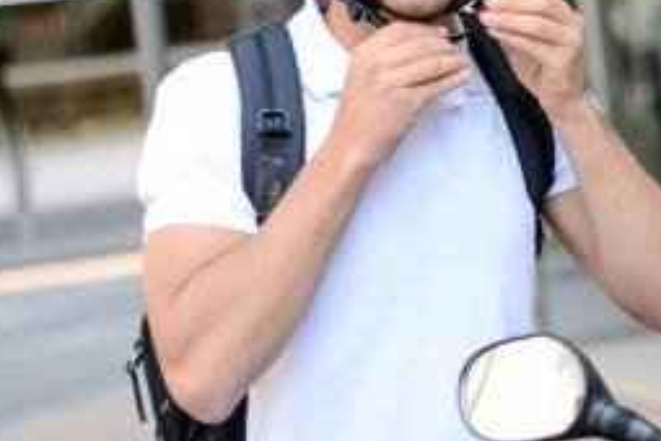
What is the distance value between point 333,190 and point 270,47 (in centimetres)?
31

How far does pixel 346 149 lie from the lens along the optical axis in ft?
6.07

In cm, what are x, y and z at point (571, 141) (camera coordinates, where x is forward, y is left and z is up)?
(204, -29, 9)

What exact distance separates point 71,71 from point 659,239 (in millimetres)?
14512

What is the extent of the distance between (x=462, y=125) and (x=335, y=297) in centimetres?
28

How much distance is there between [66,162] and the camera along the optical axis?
1612 centimetres

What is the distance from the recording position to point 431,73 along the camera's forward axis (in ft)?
6.14

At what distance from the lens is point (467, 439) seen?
196 centimetres

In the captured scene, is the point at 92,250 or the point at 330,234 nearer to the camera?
the point at 330,234

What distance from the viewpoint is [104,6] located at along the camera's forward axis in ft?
52.0

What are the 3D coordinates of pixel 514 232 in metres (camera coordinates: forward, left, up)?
(2.05, -0.22, -0.01)

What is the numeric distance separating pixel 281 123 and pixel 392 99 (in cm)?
18

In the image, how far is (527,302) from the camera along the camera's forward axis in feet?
6.86

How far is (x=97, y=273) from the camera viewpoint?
14518 mm

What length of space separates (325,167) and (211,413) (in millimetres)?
297

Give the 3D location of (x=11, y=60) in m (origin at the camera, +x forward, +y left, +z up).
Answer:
(16.08, 2.94, 1.48)

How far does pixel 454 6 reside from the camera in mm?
2059

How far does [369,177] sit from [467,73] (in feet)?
0.59

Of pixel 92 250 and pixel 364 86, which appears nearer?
pixel 364 86

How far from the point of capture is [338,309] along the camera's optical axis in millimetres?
1946
